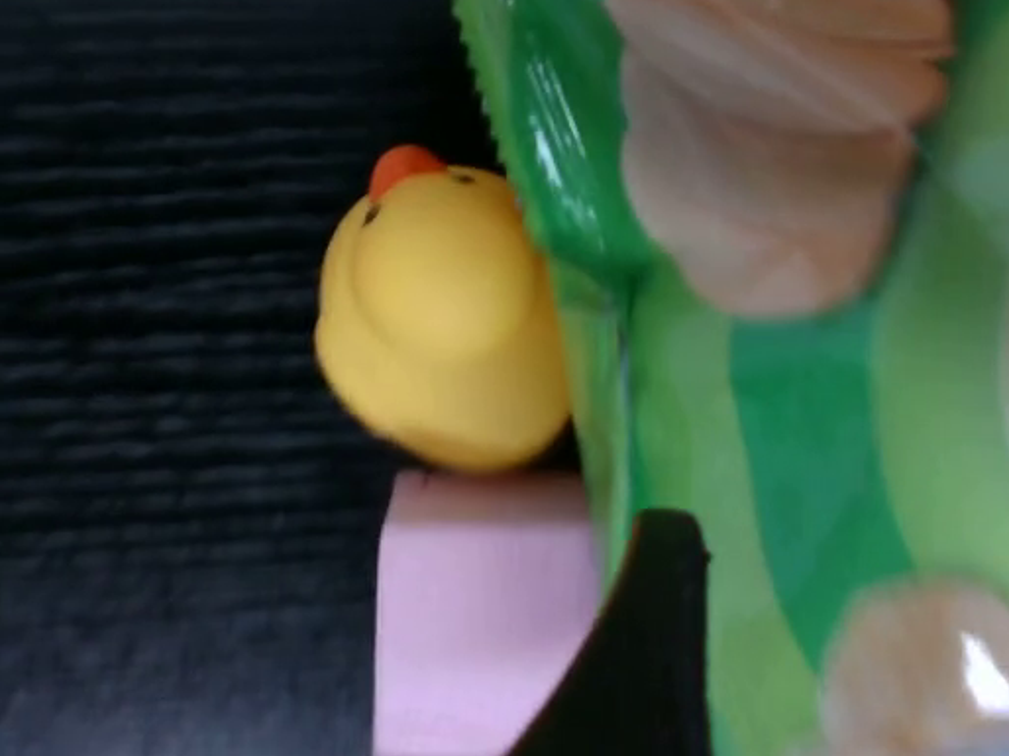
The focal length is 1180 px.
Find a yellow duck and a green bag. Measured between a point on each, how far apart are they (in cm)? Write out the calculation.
Yellow duck: at (442, 311), depth ~ 17.1 cm
Green bag: at (872, 311), depth ~ 14.9 cm
Difference in the image plane ~ 5.7 cm
Depth difference = 17.1 - 14.9 = 2.2 cm
Straight-line distance = sqrt(difference in the image plane**2 + depth difference**2) = sqrt(5.7**2 + 2.2**2) = 6.1 cm
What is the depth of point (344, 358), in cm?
18.2
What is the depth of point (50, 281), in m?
0.200
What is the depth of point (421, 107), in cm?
21.1
